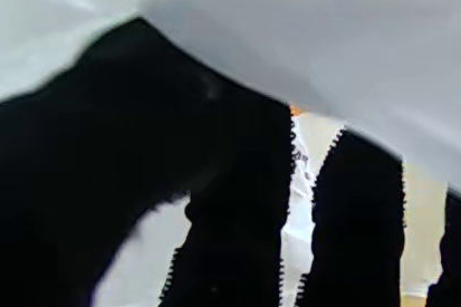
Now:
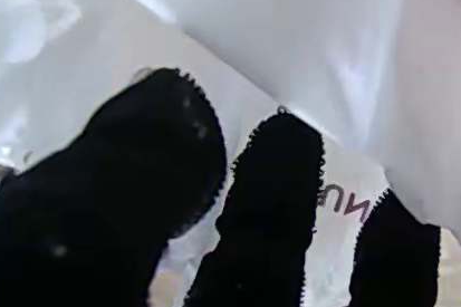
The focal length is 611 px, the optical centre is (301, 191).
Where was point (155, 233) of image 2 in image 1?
on the gripper
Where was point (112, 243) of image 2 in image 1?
on the gripper
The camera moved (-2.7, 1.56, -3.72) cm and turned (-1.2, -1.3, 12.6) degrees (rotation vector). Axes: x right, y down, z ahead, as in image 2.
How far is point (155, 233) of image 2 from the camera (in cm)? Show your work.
Match in image 1: it moves with the camera, so can't triangulate
Estimated depth ≈ 7.1 cm
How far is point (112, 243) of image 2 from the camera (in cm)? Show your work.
Match in image 1: it moves with the camera, so can't triangulate
Estimated depth ≈ 6.5 cm
